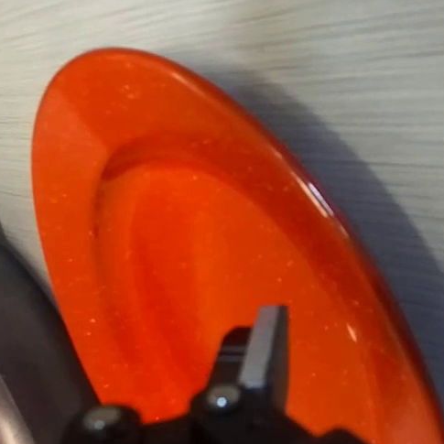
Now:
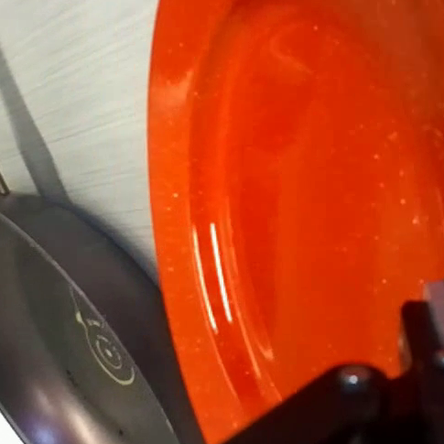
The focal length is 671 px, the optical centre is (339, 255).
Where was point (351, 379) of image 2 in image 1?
on the gripper
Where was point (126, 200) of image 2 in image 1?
hidden
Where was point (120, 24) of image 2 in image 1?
hidden
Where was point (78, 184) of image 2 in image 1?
[13, 233]
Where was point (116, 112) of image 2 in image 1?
hidden
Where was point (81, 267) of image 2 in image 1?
out of view
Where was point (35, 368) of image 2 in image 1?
out of view
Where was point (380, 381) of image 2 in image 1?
on the gripper
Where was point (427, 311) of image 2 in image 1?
moved
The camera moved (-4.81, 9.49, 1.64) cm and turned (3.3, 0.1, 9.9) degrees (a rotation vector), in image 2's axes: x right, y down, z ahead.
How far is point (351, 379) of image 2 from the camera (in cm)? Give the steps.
Match in image 1: it moves with the camera, so can't triangulate
Depth ≈ 12.0 cm
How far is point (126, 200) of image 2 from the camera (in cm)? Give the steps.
Match in image 1: hidden, so can't triangulate
Depth ≈ 40.4 cm
